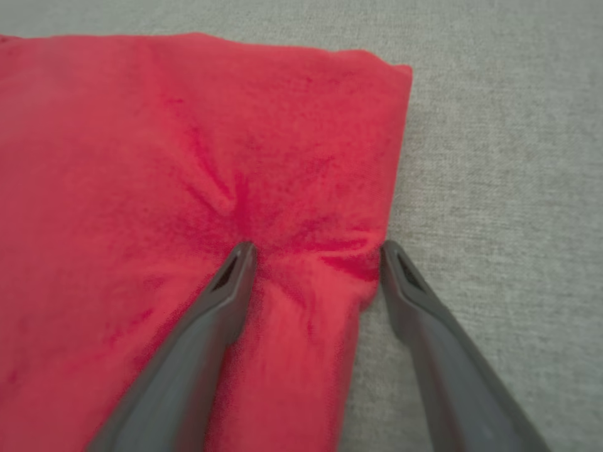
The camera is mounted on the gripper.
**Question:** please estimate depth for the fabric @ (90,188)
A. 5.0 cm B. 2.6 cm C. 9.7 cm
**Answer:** C. 9.7 cm

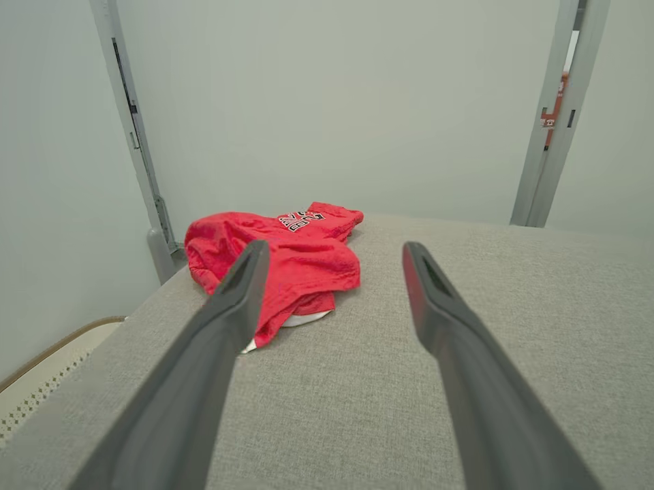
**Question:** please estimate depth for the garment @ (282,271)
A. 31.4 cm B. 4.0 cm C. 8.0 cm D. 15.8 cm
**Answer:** A. 31.4 cm

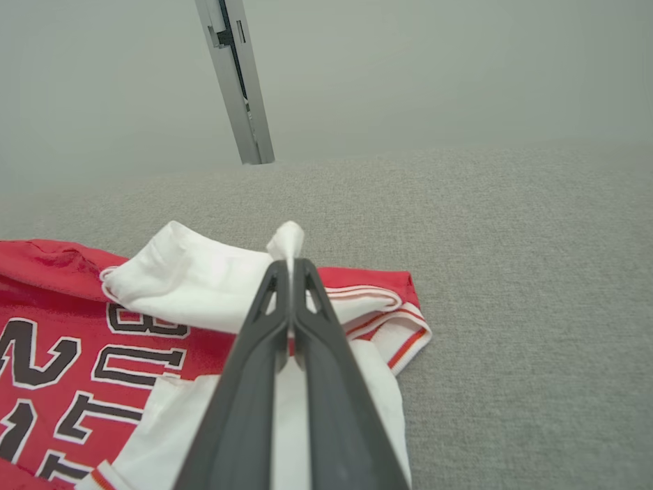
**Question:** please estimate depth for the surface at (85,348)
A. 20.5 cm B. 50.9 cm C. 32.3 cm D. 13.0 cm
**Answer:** A. 20.5 cm

